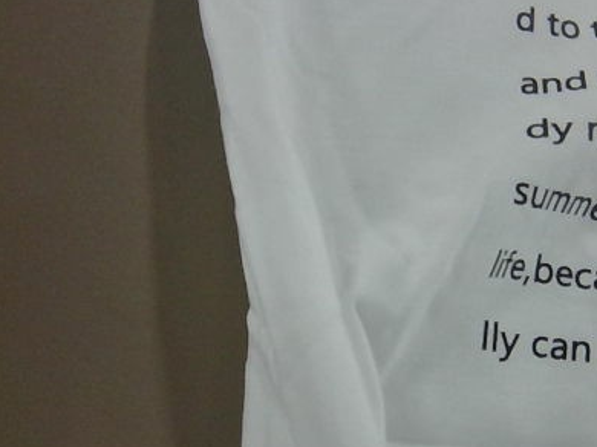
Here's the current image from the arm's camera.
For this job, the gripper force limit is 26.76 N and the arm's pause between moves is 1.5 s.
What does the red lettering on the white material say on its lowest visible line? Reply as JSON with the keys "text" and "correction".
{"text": "lly can", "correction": "The lettering is black, not red."}
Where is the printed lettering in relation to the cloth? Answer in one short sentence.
The lettering is on the right-hand part of the cloth.
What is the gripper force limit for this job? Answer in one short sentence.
The gripper force limit is 26.76 N.
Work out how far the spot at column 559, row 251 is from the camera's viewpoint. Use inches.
approx. 8.4 inches
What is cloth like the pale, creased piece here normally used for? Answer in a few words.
Making clothes or household linens.
